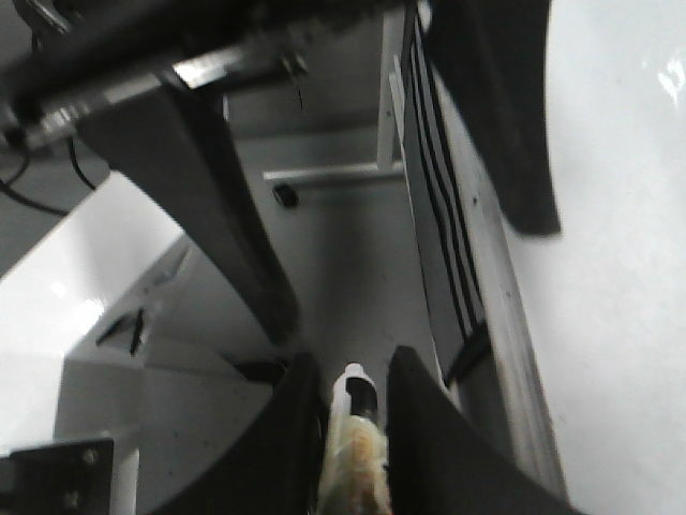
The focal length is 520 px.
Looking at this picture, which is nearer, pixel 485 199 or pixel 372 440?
pixel 372 440

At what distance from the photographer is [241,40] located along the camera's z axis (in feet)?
0.454

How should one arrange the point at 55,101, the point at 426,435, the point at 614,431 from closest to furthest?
the point at 426,435 < the point at 55,101 < the point at 614,431

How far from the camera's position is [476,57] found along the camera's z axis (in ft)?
0.382

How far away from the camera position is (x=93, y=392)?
0.489 meters

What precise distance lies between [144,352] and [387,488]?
0.556 m

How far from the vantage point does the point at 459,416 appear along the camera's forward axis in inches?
3.17

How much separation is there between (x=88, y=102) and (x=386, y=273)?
1.214 metres

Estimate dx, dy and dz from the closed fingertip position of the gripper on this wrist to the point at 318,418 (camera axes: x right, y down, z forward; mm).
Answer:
(-5, -3, -30)

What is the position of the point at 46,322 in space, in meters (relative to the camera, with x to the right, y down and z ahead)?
(-0.258, 0.065, 0.455)

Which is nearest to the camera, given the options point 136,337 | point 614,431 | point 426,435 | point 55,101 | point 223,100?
point 426,435

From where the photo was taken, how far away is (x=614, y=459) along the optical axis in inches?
8.25

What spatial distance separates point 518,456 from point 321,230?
1.172 metres

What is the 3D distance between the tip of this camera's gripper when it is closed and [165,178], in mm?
64

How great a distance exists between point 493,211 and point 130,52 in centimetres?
21.6

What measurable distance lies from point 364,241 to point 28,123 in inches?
49.23

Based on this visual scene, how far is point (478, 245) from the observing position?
0.946 ft

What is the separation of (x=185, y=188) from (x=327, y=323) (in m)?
1.166

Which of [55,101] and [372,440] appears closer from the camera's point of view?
[372,440]

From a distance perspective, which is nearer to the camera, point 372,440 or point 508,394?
point 372,440

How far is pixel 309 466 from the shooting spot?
72 millimetres

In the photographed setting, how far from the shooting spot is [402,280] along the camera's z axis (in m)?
1.303

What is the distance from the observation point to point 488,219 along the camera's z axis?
0.954 ft

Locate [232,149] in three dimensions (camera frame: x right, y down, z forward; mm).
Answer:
(-31, -26, 140)

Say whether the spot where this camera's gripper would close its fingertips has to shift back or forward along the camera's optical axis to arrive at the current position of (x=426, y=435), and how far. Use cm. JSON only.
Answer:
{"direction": "back", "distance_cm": 4.2}

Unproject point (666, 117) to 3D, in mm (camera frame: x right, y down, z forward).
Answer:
(136, -55, 226)

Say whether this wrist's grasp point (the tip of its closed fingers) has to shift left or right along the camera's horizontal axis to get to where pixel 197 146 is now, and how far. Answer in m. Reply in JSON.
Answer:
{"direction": "left", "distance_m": 0.036}
